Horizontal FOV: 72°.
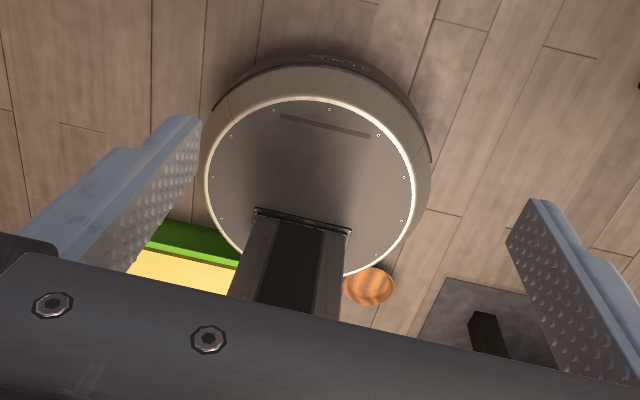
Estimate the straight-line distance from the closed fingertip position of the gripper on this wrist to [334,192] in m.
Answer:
0.828

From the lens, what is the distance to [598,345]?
10.1 centimetres

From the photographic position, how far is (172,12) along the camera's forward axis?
1059mm

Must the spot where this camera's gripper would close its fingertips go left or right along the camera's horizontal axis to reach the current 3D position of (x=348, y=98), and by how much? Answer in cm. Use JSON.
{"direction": "right", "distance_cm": 4.3}

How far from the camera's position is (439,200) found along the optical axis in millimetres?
1257

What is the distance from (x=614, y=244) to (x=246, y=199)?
105.8 centimetres

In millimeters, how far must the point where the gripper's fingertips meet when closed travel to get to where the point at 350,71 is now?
806

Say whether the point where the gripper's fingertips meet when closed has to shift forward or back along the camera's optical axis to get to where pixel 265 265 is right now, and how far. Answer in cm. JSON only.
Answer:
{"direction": "forward", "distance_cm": 72.1}

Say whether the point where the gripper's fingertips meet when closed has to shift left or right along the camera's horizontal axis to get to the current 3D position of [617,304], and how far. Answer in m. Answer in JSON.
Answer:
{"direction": "right", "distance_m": 0.057}

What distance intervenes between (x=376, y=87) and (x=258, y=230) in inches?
15.42

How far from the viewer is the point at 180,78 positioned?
44.96 inches

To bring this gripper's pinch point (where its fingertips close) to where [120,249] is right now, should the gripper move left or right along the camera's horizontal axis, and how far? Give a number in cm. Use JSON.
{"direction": "left", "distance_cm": 5.9}

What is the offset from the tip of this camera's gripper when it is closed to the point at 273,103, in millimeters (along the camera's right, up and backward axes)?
(-107, 187, -735)

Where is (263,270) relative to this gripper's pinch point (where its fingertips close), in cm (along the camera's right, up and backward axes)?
(-12.3, -14.2, -70.8)

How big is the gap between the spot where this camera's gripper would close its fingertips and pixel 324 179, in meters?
0.814

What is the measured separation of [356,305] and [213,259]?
52.0 centimetres

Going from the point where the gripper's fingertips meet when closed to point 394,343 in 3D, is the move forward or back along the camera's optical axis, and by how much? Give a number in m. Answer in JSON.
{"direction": "back", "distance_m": 0.087}

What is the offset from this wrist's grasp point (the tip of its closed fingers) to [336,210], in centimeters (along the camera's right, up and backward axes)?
(2.4, -2.9, -85.2)

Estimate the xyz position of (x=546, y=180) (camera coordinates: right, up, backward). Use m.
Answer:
(0.609, 0.052, -1.194)

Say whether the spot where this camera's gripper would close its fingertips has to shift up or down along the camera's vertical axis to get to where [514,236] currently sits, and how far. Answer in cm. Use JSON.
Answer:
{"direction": "down", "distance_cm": 1.8}
